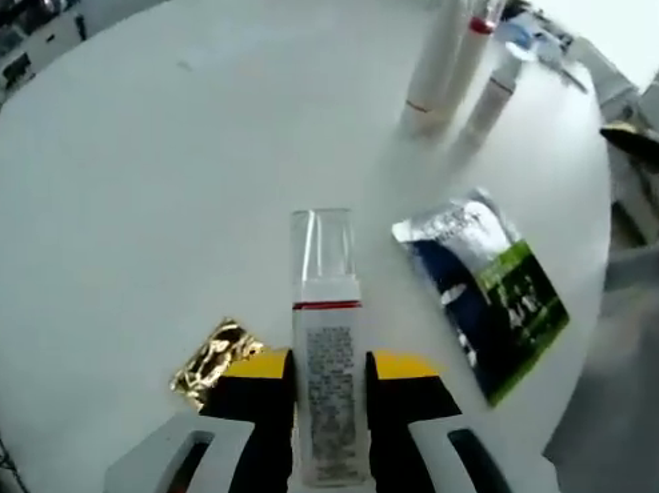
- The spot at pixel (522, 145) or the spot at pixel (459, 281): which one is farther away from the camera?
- the spot at pixel (522, 145)
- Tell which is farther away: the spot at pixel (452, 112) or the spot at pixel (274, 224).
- the spot at pixel (452, 112)
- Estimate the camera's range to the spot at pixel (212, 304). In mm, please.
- 173 millimetres
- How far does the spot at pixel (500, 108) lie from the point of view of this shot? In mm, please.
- 219 millimetres
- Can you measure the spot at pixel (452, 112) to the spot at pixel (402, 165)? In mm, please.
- 113 millimetres
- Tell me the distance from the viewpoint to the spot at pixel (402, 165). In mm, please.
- 244 millimetres
